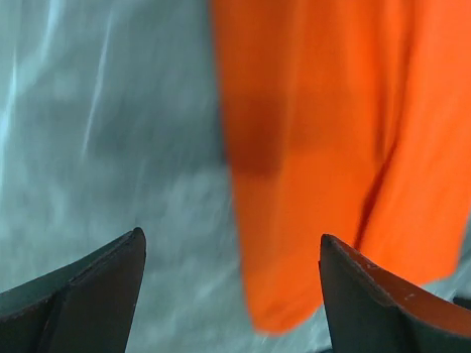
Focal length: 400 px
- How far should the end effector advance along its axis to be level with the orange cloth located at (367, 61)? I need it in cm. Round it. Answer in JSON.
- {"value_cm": 10}
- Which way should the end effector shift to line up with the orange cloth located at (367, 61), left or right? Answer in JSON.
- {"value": "right"}
